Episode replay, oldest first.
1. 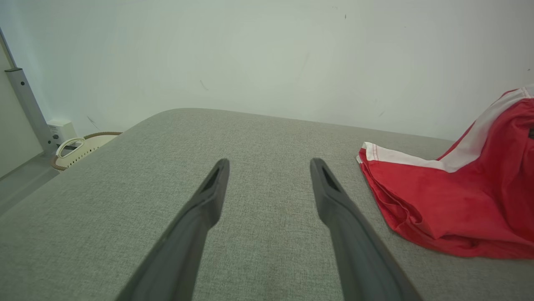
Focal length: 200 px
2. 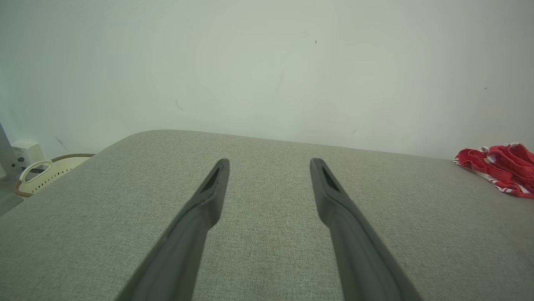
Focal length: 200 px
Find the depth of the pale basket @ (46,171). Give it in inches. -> The camera is 23.9 inches from the pale basket @ (46,171).
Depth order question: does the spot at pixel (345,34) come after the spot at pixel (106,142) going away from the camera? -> no
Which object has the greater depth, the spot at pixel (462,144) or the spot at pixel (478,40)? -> That would be the spot at pixel (462,144).
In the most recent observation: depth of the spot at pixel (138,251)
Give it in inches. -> Estimated at 7.8 inches.
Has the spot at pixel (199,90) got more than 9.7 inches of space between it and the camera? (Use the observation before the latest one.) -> yes
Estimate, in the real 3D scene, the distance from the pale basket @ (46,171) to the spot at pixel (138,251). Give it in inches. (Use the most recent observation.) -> My estimate is 27.6 inches.
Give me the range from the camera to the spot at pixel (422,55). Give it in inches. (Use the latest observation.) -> The spot at pixel (422,55) sits about 21.8 inches away.
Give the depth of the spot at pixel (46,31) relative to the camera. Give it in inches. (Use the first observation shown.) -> 21.7 inches from the camera.
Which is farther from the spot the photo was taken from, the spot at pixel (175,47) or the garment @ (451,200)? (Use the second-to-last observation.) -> The spot at pixel (175,47), I'd say.
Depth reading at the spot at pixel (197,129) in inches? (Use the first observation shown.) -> Looks like 14.6 inches.
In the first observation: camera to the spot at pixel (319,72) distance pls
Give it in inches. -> Approximately 22.4 inches.
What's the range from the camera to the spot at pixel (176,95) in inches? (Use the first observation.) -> Estimated at 24.5 inches.
